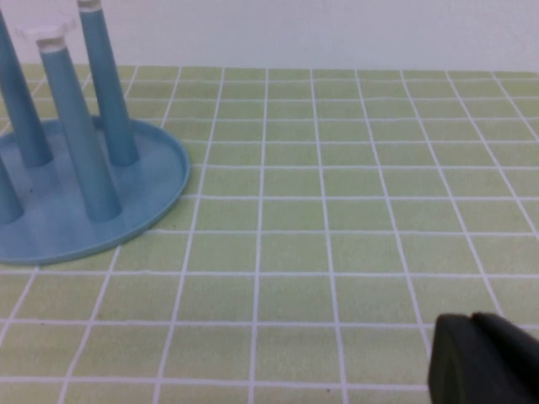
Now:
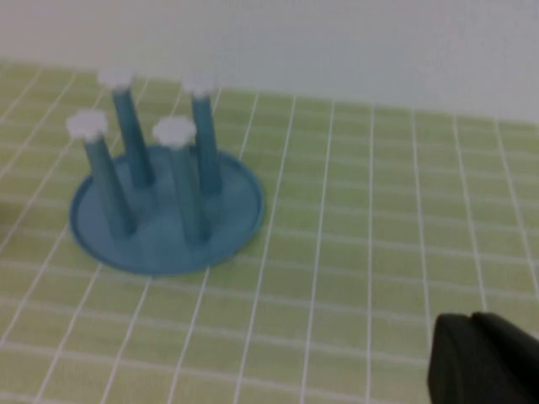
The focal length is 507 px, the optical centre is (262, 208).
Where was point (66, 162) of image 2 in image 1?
out of view
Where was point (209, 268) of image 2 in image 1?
[119, 248]
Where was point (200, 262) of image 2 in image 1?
[106, 240]
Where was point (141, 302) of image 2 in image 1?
[23, 296]
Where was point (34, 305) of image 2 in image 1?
out of view
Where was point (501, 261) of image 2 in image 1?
[486, 203]
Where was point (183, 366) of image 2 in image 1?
[76, 373]
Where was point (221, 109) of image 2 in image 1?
[138, 85]
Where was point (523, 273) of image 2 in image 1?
[515, 213]
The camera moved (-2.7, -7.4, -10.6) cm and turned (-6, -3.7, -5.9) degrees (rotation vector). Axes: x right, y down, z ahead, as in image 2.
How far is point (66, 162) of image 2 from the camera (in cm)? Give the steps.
Same point in image 1: out of view, so can't triangulate
Estimated depth: about 56.0 cm
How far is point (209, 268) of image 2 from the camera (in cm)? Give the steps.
Same point in image 1: (119, 248)
Lens distortion: small
Without the rotation = (119, 248) rotated by (6, 3.7, 5.9) degrees = (153, 182)
Disparity in y = 182 - 268 = -86 px
Pixels from centre = 182 - 208 = -26 px
Depth = (focal length * move down - pixels from centre * move ahead) / disparity = (507 * (-7.4) - (-26) * (-10.6)) / (-86) = (-3751.8 - 275.6) / (-86) = -4027.4 / (-86) = 46.8 cm
